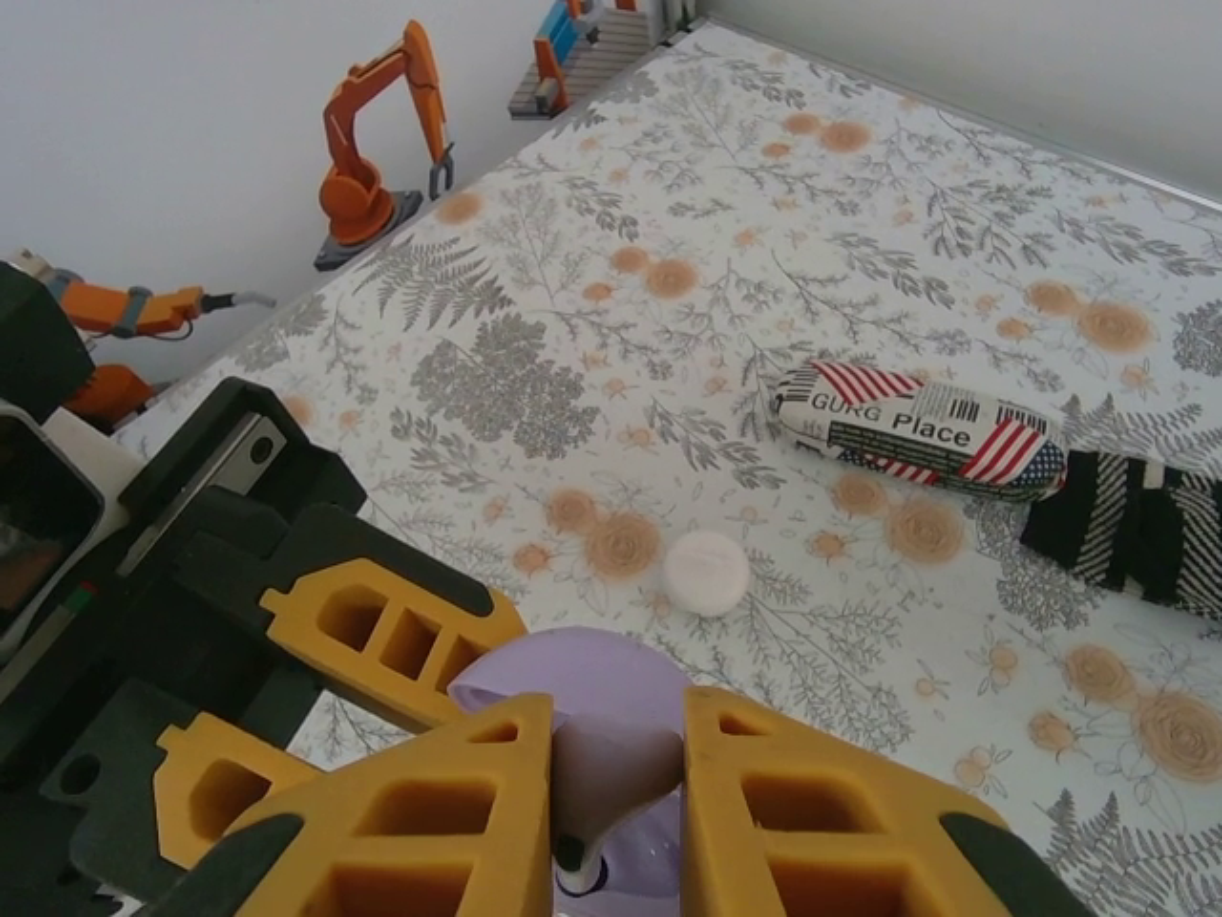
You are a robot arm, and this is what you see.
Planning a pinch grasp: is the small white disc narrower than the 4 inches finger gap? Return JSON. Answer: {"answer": true}
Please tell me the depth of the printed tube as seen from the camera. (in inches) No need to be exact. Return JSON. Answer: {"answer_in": 17}
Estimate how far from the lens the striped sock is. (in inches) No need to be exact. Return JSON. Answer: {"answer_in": 16}
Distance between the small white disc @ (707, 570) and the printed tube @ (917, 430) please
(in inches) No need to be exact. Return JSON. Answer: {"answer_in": 6}
